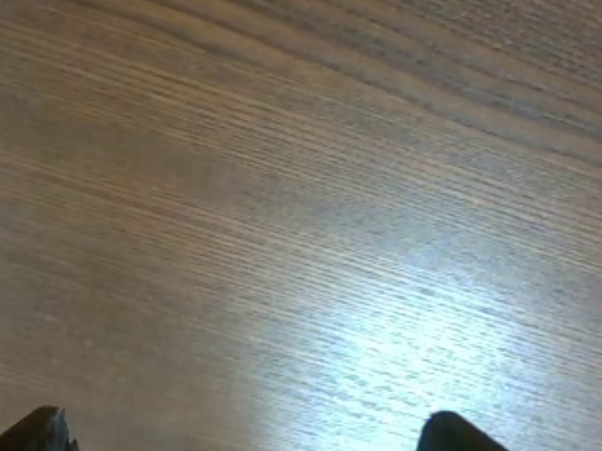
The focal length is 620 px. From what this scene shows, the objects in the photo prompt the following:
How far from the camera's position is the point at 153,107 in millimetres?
231

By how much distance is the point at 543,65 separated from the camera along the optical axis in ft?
0.776

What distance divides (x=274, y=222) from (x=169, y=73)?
72 mm

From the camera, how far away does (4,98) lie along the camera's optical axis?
0.736 feet

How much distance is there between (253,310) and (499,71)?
13.7cm

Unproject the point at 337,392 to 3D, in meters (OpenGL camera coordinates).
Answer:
(0.016, -0.077, -0.291)

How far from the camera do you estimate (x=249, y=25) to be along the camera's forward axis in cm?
22.2

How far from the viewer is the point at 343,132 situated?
241mm

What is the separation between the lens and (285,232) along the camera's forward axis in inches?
10.07

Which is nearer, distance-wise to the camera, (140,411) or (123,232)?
(123,232)

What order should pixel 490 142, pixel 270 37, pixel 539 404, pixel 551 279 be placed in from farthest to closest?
pixel 539 404 > pixel 551 279 > pixel 490 142 > pixel 270 37

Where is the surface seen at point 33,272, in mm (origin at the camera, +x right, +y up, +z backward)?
(-114, -20, -254)

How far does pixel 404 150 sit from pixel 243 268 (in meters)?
0.081

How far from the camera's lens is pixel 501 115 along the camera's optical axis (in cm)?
24.3

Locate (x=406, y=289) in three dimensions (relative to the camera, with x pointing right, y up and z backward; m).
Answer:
(0.044, -0.027, -0.271)

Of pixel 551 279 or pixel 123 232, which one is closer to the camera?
pixel 123 232

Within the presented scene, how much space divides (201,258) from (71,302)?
6.1 centimetres

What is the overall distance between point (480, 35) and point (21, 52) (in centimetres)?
16.8

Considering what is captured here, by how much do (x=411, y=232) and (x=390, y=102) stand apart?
0.055m

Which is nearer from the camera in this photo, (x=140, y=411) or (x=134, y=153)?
(x=134, y=153)

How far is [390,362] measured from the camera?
0.937 feet

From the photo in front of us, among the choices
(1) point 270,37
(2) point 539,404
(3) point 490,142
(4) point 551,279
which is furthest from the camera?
(2) point 539,404

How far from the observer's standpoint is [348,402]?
29.4 centimetres
